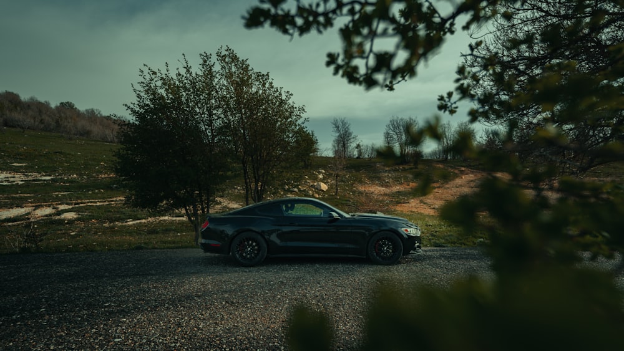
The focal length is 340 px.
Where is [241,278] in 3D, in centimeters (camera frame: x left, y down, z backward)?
(131, 191, -622)

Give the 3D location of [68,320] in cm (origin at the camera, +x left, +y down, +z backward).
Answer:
(314, 186, -432)

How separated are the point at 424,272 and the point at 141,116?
32.6 ft

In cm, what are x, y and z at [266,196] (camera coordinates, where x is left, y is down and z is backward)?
(195, 89, -1446)

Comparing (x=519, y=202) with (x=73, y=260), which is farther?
(x=73, y=260)

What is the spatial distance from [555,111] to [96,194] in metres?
31.6

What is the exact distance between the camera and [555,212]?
2.99 ft

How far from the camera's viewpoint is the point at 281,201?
25.6 ft

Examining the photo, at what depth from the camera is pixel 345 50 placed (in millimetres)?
1913

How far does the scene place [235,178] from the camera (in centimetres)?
1306

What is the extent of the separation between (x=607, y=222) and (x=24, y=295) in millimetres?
7283

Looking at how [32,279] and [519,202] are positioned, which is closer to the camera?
[519,202]

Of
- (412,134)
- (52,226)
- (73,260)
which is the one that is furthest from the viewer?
(52,226)

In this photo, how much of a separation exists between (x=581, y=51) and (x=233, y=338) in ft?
18.7

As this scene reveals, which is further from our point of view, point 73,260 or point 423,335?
point 73,260

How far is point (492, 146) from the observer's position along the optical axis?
2029 millimetres

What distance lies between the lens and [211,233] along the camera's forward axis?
7.49 m

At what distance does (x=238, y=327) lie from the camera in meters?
4.04

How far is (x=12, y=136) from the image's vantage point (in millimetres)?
55688

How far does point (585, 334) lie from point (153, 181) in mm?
11545

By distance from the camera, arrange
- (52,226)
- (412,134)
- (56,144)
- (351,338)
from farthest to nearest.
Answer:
(56,144) → (52,226) → (351,338) → (412,134)

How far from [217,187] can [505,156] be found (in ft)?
37.6

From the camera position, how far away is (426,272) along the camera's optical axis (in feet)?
22.0
